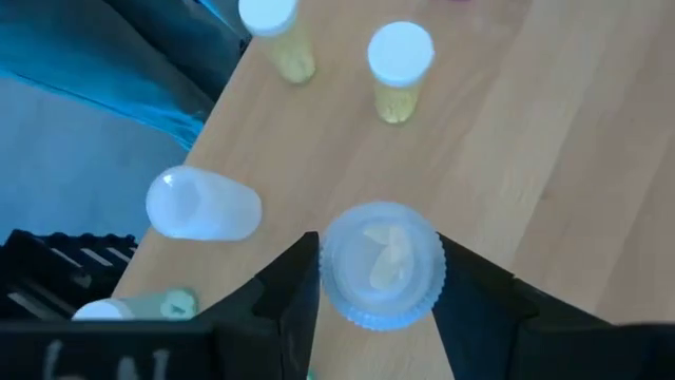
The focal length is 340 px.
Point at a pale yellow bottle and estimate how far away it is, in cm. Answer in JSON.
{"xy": [402, 43], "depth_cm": 13.9}
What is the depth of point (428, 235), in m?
0.085
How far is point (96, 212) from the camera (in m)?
1.267
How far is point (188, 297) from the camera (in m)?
0.195
